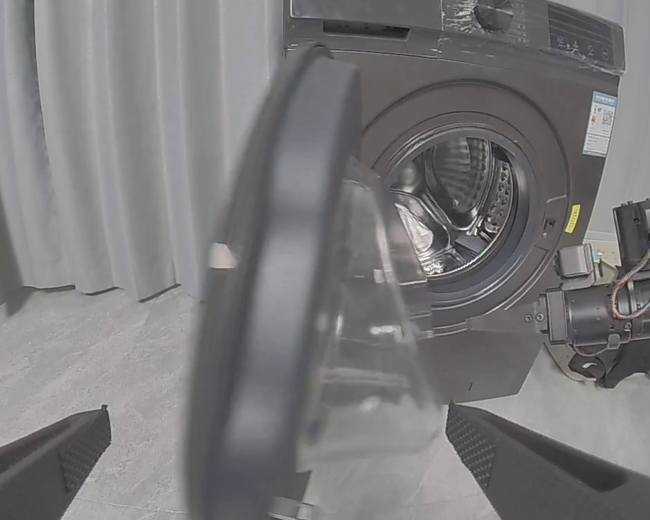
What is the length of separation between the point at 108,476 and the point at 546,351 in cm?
116.9

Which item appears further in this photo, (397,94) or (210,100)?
(210,100)

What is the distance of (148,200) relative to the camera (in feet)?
3.25

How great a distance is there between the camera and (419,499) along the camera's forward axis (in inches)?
24.01

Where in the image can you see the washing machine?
[450,159]

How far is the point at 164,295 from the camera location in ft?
3.68

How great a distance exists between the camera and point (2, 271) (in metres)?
0.88

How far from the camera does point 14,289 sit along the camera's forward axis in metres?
0.94

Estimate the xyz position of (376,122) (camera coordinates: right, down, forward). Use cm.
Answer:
(7.8, -19.6, 49.9)

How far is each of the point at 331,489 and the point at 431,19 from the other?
2.585ft

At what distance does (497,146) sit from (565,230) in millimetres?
219

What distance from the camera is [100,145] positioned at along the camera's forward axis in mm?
879

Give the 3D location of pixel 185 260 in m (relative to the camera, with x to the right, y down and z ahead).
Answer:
(-0.439, 0.006, 1.082)

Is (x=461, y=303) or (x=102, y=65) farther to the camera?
(x=102, y=65)

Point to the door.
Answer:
(272,324)

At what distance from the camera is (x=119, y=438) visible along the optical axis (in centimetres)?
63.8

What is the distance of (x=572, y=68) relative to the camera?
48.0 centimetres

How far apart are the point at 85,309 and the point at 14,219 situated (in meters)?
0.38

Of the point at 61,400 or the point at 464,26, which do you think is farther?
the point at 61,400
